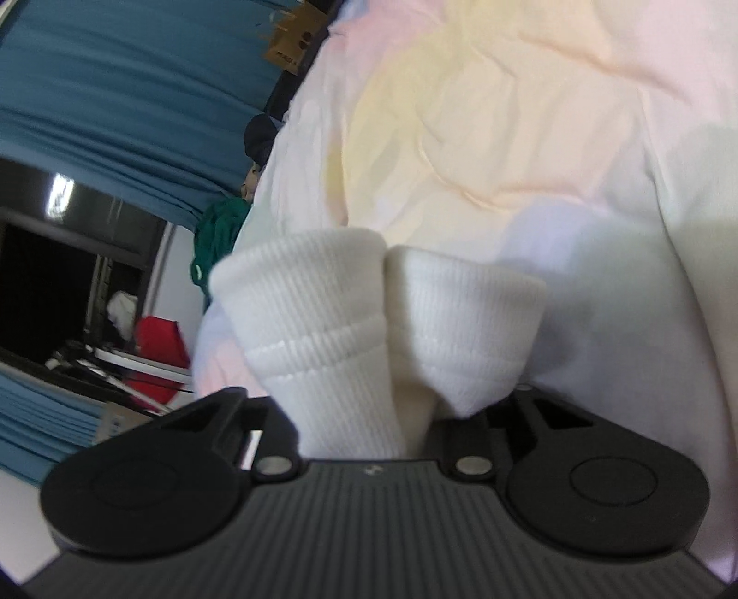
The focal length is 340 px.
From this vantage point, how far off is the spot at pixel (184, 120)? Roughly is fine. Answer: Approximately 1.4 m.
Tell me the distance between the camera and the spot at pixel (211, 65). Roughly is fine. Answer: Approximately 1.3 m.
How far away does the spot at pixel (206, 140) sit from the point where this was shot? Roughly is fine. Answer: Approximately 1.4 m.
how far the spot at pixel (211, 65) from the spot at pixel (98, 214)
Roughly is fine. Answer: Approximately 1.0 m.
Depth of the spot at pixel (86, 308) minus depth of the spot at pixel (347, 76)? Roughly is fine. Answer: Approximately 1.2 m.
Estimate the camera's range to the spot at pixel (172, 335). Roughly is fine. Answer: Approximately 1.3 m.
